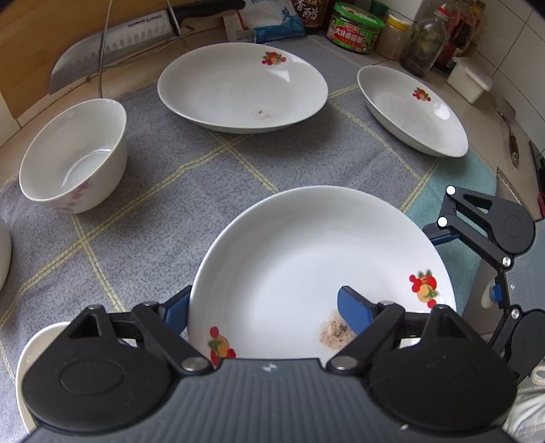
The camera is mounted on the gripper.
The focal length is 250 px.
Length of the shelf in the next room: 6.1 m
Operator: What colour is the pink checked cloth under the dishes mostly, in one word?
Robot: Grey
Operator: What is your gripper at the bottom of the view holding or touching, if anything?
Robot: Its open jaws are over the edge of the largest dish, but it isn't clear that they are touching it.
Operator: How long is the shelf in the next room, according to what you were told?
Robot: The shelf in the next room is 6.1 m long.
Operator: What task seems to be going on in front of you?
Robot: Dishes seem to be getting handled or arranged on the counter.
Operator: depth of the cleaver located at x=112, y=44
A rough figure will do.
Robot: 197 millimeters.
